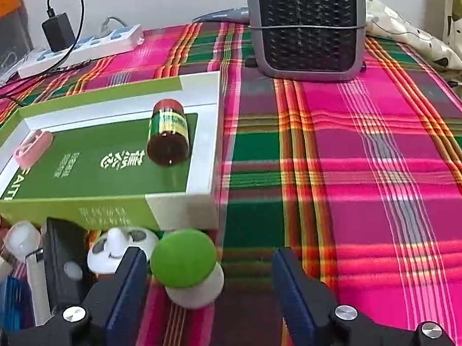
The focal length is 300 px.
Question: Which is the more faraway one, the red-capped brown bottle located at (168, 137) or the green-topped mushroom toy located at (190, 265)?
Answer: The red-capped brown bottle.

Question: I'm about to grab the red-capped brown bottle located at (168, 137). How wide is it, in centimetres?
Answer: 2.9 centimetres.

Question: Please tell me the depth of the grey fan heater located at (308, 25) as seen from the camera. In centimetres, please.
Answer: 24.6 centimetres.

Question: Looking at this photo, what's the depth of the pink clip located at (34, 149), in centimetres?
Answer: 27.0 centimetres.

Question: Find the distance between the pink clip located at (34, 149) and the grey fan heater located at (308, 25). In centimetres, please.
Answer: 29.1 centimetres.

